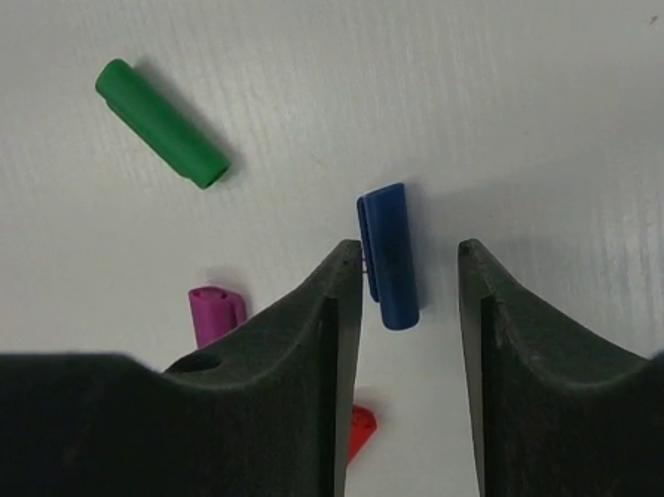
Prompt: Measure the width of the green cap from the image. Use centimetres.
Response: 1.2

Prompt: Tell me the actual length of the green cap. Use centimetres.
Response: 4.2

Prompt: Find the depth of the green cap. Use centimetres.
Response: 15.9

